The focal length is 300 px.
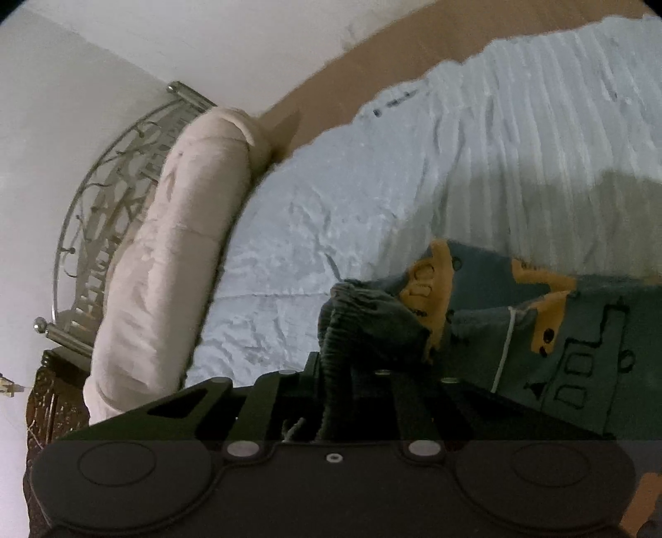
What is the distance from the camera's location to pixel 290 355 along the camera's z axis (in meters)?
0.32

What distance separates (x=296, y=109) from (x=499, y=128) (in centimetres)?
100.1

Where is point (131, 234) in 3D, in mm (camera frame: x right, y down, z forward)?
(-966, -241, 1240)

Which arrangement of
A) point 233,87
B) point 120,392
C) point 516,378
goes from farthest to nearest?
point 233,87 > point 120,392 > point 516,378

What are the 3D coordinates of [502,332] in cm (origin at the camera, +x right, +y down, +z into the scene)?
(9.2, 2.6, 15.2)

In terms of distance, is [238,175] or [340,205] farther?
[238,175]

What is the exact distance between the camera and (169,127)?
1.36 metres

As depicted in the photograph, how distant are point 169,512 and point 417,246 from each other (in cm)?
24.6

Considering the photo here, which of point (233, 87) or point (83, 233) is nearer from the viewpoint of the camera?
point (83, 233)

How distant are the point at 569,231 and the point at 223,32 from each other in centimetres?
153.2

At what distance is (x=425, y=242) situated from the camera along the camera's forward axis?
9.65 inches

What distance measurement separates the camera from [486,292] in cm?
18.0

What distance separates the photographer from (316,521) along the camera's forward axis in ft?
0.12

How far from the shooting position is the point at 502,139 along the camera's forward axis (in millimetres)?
213

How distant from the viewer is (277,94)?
1.34m

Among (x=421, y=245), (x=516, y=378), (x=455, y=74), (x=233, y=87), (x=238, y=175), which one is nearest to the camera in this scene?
(x=516, y=378)

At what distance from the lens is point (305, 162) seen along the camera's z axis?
516mm

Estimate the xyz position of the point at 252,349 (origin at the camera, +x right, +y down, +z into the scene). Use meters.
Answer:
(-0.106, 0.083, 0.385)

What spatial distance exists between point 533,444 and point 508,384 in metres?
0.11

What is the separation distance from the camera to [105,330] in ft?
1.80

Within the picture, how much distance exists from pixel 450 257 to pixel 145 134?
1706mm

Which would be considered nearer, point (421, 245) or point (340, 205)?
point (421, 245)

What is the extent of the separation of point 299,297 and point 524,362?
10.20 inches
